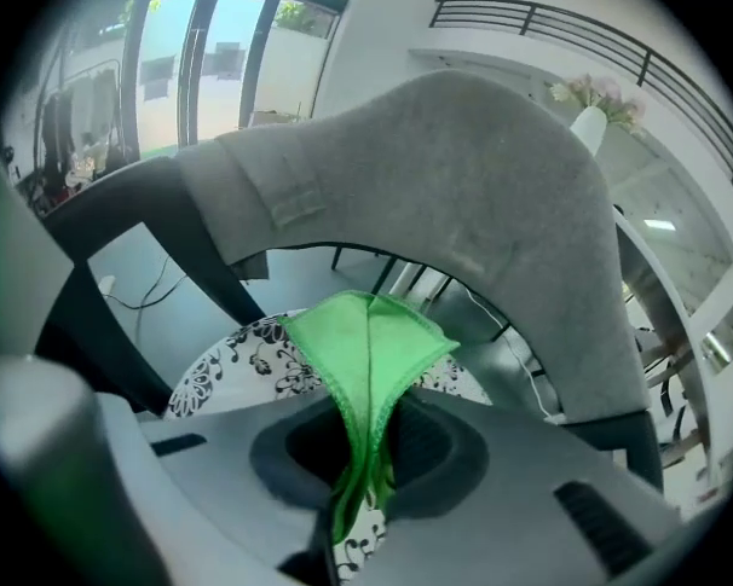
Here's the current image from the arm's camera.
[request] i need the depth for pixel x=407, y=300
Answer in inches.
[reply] 39.0in.
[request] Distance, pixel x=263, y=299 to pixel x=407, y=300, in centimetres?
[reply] 72.3cm.
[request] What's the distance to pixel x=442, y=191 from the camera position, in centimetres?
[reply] 18.9cm.
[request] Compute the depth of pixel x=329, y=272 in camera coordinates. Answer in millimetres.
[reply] 967mm.
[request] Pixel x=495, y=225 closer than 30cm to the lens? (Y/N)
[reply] Y.
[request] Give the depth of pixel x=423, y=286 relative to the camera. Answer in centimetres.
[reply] 108.6cm.
